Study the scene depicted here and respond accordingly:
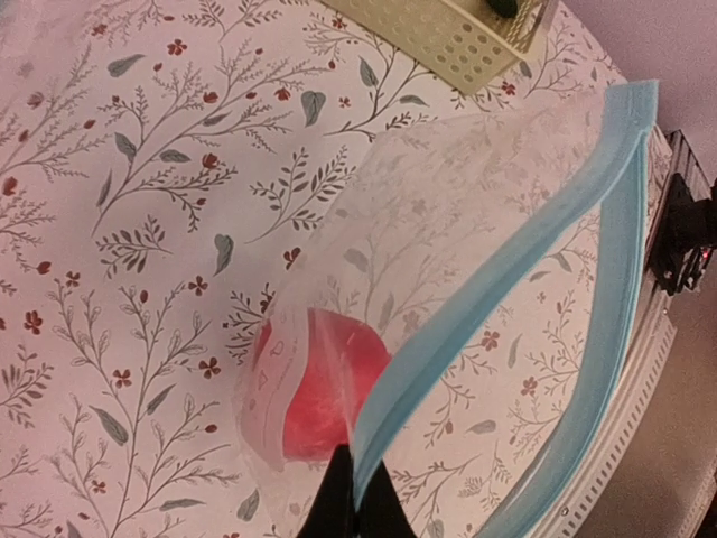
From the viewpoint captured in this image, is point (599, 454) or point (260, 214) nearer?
point (260, 214)

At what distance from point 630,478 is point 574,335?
0.229 m

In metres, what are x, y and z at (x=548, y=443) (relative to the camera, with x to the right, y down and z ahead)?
(0.182, 0.169, 0.301)

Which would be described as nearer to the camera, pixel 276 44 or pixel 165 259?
pixel 165 259

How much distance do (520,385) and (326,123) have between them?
269 mm

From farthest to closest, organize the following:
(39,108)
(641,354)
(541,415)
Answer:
(641,354) → (541,415) → (39,108)

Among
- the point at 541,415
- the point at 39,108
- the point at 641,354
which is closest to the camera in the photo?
the point at 39,108

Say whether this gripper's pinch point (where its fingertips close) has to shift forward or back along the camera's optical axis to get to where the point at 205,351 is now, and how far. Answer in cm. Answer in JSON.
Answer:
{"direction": "forward", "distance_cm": 14.0}

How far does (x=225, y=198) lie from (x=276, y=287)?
0.070 m

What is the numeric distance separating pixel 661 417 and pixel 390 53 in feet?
1.765

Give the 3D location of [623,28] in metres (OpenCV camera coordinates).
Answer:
(0.413, -0.361, 0.409)

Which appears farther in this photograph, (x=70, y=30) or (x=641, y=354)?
(x=641, y=354)

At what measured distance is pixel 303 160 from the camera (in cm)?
27.0

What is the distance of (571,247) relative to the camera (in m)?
0.337

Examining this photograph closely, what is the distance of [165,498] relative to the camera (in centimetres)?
20.9

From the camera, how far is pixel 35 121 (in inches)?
8.36

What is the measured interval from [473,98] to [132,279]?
0.324 meters

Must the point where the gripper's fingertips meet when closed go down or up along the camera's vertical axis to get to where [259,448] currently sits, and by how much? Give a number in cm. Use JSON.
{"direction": "down", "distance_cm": 7.3}

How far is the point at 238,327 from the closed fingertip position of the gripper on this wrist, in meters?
0.168

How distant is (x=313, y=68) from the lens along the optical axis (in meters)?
0.283

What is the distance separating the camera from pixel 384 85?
29.9cm

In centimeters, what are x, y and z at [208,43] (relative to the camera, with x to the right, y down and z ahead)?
(-11.9, -17.9, 26.0)

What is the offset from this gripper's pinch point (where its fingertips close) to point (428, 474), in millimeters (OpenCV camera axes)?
(57, 113, 172)

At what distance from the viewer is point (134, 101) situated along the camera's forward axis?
0.239 meters

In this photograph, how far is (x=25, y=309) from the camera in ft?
0.650

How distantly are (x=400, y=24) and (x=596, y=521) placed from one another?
21.87 inches

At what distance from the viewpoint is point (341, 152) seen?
0.917ft
